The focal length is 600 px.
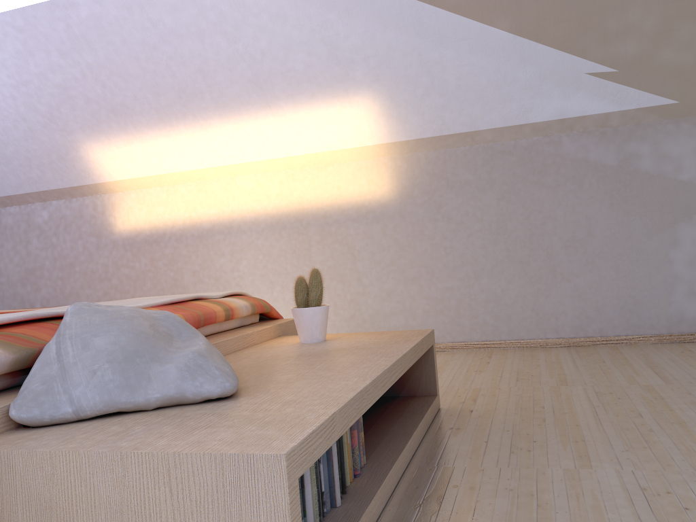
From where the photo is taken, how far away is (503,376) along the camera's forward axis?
2.81 m

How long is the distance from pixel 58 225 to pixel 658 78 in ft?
13.5

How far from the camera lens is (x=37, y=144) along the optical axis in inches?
164

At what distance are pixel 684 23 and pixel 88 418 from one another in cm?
318

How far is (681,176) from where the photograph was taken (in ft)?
10.9

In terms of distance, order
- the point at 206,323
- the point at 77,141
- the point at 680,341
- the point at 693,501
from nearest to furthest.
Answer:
the point at 693,501
the point at 206,323
the point at 680,341
the point at 77,141

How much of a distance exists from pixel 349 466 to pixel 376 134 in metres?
2.58

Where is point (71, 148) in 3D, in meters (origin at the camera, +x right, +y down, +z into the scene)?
(-1.90, -0.78, 4.16)

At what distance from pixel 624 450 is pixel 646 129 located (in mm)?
2296

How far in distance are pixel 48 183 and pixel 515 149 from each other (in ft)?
10.8

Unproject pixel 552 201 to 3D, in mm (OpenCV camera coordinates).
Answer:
(1198, -348, 3524)

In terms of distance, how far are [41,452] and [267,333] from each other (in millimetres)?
1376

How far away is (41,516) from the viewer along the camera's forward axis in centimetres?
104

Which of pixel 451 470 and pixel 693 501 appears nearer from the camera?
pixel 693 501

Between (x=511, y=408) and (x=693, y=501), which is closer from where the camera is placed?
(x=693, y=501)

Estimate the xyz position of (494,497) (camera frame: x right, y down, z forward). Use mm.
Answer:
(349, 564, 1434)

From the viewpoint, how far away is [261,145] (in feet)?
12.8

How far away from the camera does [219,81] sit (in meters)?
3.61

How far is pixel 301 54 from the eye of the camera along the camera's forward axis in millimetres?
3404

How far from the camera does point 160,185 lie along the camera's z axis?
427 cm

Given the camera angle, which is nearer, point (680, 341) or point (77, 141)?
point (680, 341)

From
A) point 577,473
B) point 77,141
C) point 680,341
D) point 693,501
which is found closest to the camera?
point 693,501

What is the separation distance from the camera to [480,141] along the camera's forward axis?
362 centimetres
